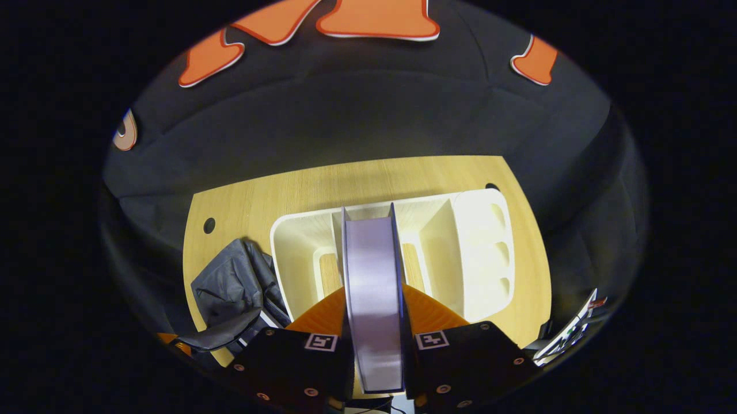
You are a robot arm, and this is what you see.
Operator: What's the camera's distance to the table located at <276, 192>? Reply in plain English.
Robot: Maybe 18.3 in.
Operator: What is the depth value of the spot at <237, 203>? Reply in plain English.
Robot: Close to 17.7 in.
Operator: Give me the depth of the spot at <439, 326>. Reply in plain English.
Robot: It's about 2.9 in away.
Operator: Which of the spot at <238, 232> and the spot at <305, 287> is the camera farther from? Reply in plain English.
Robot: That's the spot at <238, 232>.
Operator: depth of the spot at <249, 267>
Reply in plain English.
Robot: It's 12.7 in away.
